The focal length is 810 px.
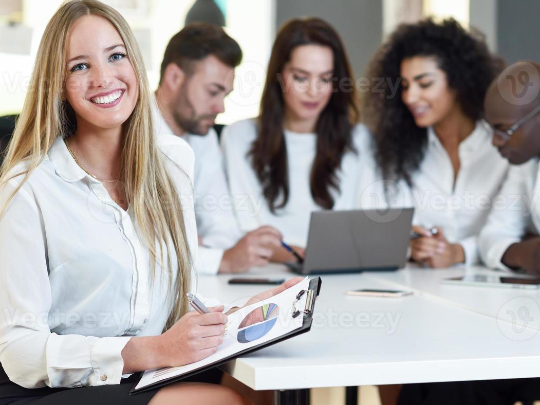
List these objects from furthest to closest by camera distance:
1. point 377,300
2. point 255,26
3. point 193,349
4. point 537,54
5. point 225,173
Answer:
point 255,26, point 537,54, point 225,173, point 377,300, point 193,349

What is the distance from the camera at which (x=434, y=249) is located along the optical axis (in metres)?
2.55

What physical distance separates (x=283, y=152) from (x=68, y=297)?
1.48 metres

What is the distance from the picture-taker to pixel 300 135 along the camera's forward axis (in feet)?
9.55

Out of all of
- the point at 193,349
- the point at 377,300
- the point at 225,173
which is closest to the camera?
the point at 193,349

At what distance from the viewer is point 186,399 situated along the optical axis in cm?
132

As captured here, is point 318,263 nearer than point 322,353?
No

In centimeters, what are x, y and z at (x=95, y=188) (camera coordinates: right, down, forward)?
(-33, -3, 153)

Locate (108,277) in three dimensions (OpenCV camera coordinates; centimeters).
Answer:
(-29, 14, 147)

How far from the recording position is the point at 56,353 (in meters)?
1.33

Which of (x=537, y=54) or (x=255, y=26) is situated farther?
(x=255, y=26)

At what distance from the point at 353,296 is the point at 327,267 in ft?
1.29

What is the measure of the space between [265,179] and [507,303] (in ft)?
3.89

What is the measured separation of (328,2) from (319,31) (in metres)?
3.51

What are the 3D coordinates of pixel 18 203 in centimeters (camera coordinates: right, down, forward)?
(-43, 0, 141)

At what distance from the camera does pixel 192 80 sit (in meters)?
2.96

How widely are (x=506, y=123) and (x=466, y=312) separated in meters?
0.89

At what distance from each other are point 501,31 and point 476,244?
2.17 m

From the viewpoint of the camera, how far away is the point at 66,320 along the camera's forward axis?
1.47m

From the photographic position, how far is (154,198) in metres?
1.60

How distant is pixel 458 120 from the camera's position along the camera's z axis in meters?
3.00

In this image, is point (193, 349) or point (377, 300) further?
point (377, 300)

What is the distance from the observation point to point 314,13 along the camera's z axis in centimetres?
625
